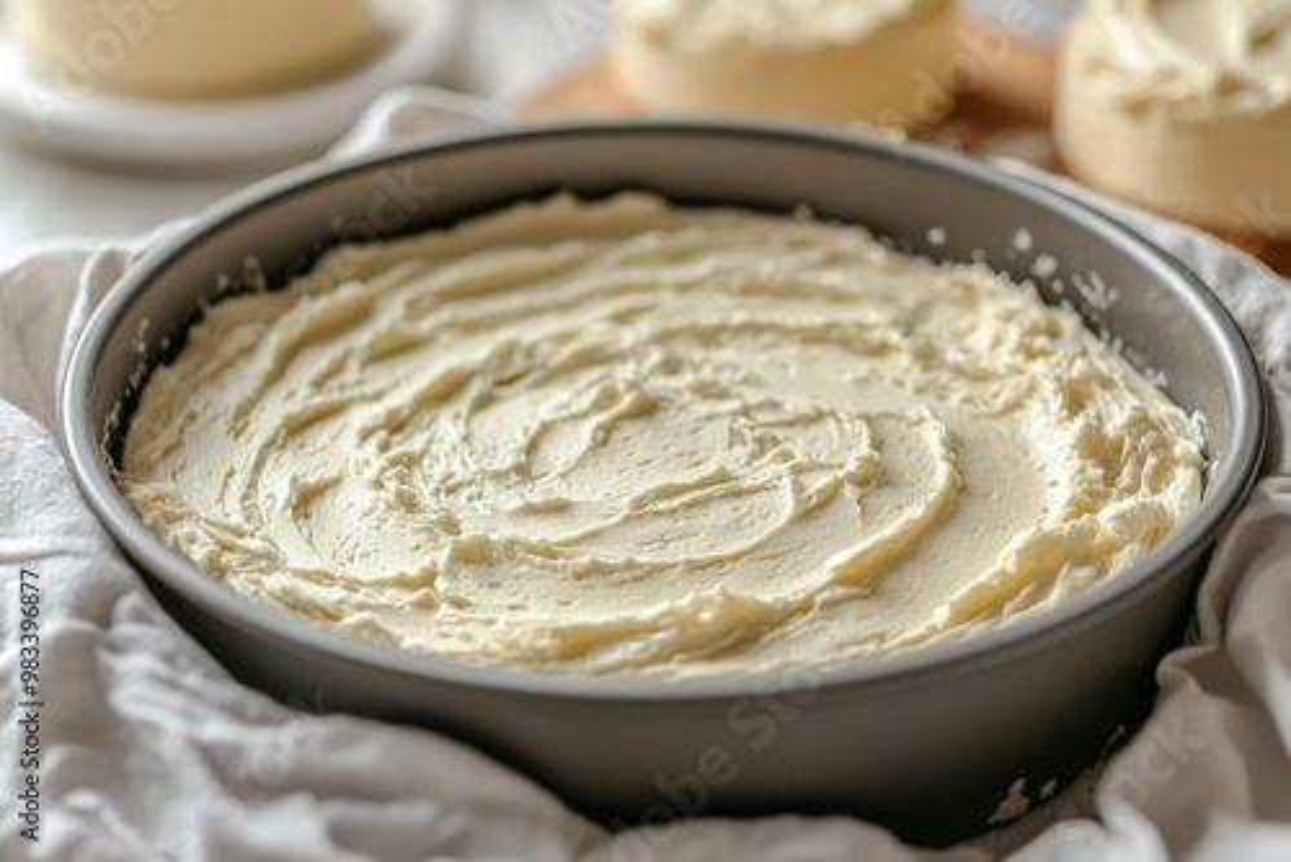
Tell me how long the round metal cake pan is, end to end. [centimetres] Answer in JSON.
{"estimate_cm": 21.4}
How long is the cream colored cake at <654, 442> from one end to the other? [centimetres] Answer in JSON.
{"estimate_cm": 22.3}
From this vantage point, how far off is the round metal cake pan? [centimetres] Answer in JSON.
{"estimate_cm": 54.1}
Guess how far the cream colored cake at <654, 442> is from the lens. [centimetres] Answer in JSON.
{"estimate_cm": 64.0}
